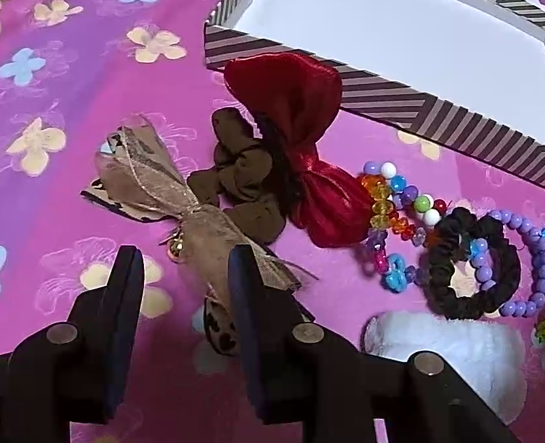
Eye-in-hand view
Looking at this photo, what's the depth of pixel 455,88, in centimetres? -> 28.5cm
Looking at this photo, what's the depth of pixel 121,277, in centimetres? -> 10.1cm
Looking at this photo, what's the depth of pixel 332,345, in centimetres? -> 8.2cm
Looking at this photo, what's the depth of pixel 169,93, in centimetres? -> 24.5cm
